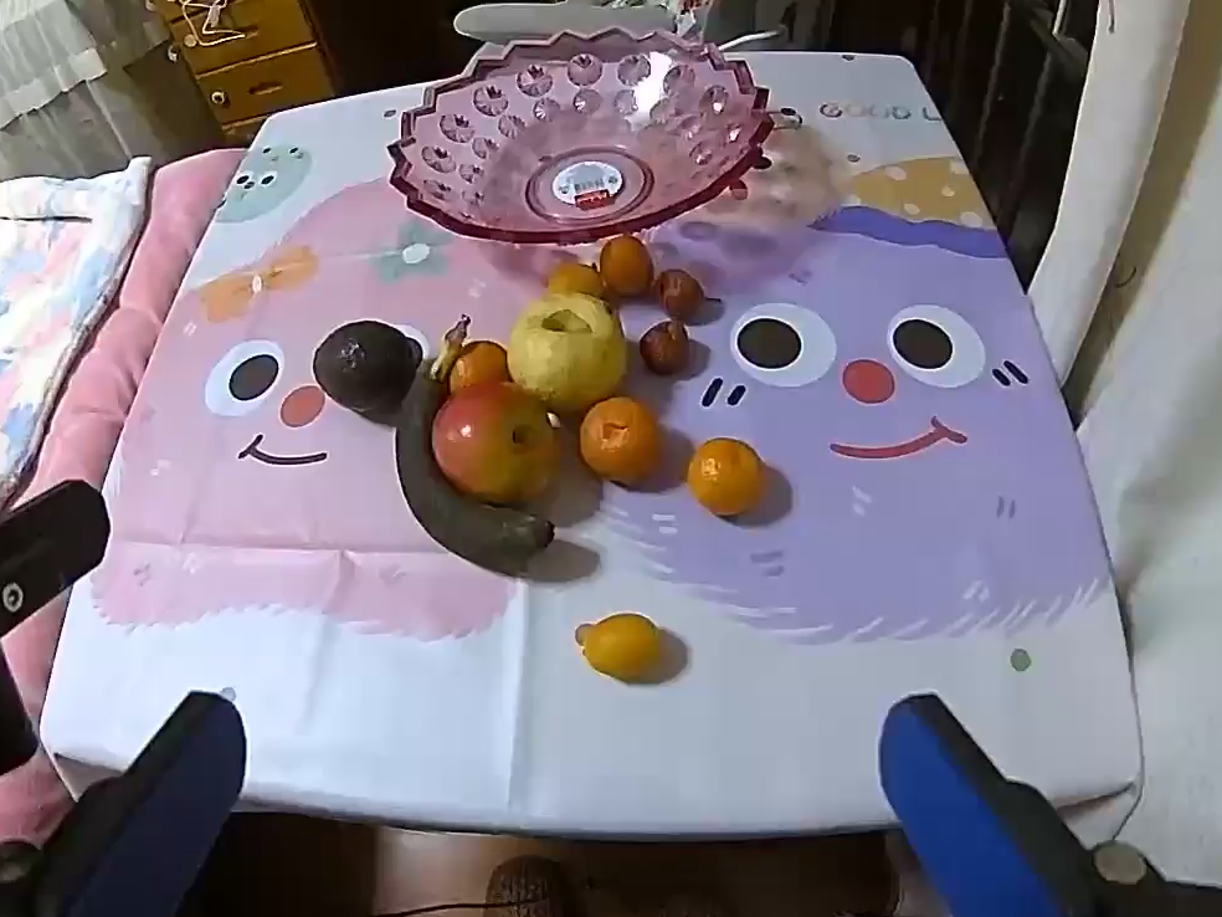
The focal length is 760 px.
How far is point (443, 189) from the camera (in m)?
0.525
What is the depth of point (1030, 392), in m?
0.413
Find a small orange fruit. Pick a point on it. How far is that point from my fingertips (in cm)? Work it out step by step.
Where the fingertips would meet: pixel (569, 687), depth ~ 12.9 cm
Small orange fruit: pixel (624, 645), depth ~ 36.3 cm
Ahead = object depth - fingertip depth = 36.3 - 12.9 = 23.4 cm
Right of the fingertips ~ 2.8 cm
Down from the fingertips ~ 4.5 cm
Total distance = sqrt(ahead**2 + right**2 + down**2) = sqrt(23.4**2 + 2.8**2 + 4.5**2) = 24.0 cm
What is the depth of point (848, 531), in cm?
39.2
